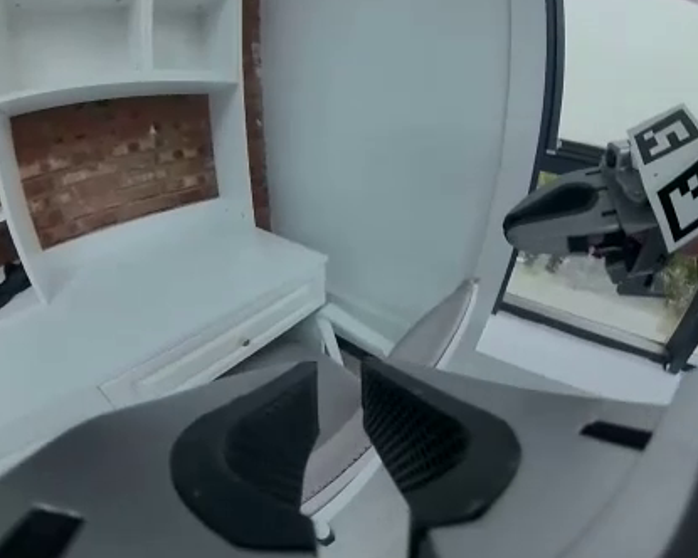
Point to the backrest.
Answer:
(444, 321)

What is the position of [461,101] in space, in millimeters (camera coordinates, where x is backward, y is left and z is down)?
(-574, -331, -486)

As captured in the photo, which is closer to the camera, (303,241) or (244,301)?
(244,301)

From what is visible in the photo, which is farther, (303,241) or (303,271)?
(303,241)

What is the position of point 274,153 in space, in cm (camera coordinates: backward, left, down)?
(-108.8, 35.8, -60.0)

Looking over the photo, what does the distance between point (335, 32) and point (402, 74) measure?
0.33 meters

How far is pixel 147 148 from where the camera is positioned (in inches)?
27.05

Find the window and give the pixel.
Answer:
(631, 17)

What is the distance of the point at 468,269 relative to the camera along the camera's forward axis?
0.81m

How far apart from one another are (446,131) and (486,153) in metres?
0.14

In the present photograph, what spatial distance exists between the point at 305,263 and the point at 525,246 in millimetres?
563

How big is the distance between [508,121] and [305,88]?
76.6 cm

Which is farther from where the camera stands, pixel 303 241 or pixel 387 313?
pixel 303 241

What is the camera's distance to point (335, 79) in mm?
741

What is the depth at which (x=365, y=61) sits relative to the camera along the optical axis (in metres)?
0.65

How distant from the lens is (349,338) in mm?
1336

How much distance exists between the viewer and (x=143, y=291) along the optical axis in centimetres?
52.2

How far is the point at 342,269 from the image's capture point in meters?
1.16

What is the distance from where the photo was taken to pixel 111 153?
1.949ft
